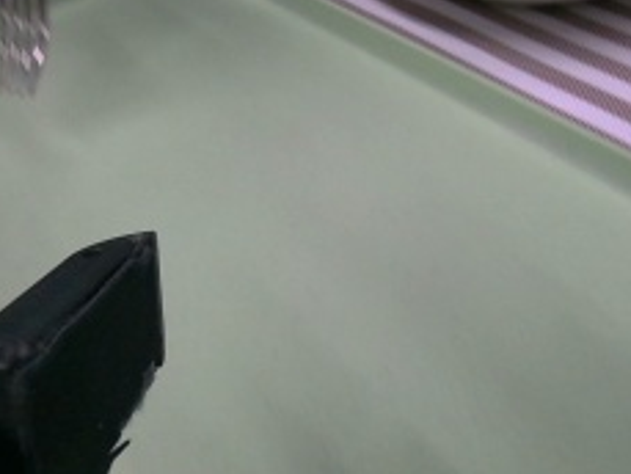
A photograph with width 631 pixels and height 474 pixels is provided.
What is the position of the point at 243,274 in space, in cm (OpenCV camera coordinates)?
(-2.2, 1.2, 19.4)

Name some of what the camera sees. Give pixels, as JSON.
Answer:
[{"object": "fork tines", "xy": [17, 20]}]

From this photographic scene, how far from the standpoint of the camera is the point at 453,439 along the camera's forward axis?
5.88 inches

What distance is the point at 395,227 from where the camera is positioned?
19.8 centimetres

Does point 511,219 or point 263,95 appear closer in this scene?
point 511,219

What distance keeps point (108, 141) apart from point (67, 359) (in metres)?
0.198

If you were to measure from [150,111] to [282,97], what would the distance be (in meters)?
0.057

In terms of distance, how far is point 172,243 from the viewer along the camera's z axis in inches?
8.12

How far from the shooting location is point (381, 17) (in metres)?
0.293

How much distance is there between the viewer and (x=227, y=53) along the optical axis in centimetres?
28.2

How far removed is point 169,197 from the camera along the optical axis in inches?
8.75

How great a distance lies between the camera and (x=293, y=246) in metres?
0.198

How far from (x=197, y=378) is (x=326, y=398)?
0.037m

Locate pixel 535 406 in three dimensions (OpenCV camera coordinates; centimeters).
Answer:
(5.7, 4.3, 15.2)

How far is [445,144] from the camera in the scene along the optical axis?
221 mm

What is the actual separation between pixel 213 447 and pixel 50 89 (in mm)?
198

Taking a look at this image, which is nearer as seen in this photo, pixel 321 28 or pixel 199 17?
pixel 321 28

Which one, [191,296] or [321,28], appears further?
[321,28]
